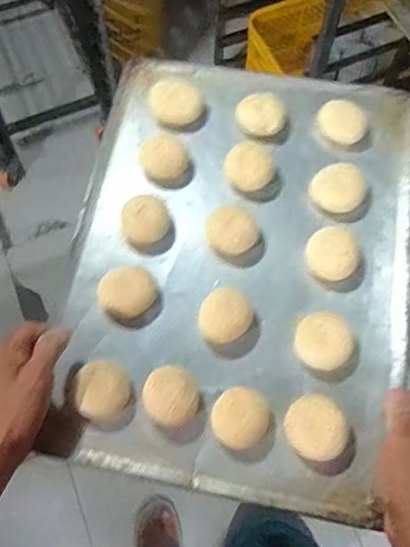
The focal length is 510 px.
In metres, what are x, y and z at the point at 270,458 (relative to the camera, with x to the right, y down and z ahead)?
(0.056, 0.160, 0.447)

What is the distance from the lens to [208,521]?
1254 millimetres

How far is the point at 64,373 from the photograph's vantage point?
48.9 cm

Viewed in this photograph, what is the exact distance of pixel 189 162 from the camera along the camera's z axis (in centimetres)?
55.6

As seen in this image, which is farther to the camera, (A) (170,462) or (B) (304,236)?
(B) (304,236)

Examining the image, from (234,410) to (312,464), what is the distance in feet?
0.263

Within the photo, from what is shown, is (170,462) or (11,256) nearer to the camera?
(170,462)

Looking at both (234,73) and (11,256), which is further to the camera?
(11,256)

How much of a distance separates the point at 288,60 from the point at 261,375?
55.30 inches

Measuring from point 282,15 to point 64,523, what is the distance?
149.6cm

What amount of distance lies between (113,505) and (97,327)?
89.3 cm

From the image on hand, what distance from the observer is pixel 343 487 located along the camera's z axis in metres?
0.432

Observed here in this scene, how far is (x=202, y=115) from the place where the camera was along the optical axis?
576 mm

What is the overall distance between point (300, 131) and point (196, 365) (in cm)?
28.4

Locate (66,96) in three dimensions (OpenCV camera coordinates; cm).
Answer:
(-48.3, -62.0, 176.6)

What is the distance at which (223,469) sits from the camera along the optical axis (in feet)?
1.469

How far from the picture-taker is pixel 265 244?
0.530 meters

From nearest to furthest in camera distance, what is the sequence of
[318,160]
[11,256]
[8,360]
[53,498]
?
[8,360], [318,160], [53,498], [11,256]

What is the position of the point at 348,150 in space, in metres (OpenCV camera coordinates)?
(0.155, -0.133, 0.558)

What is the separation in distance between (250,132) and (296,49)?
1.227m

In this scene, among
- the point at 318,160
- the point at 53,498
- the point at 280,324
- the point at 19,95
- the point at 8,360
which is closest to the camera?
the point at 8,360

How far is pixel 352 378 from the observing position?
47.0cm

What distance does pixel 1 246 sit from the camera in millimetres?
1590
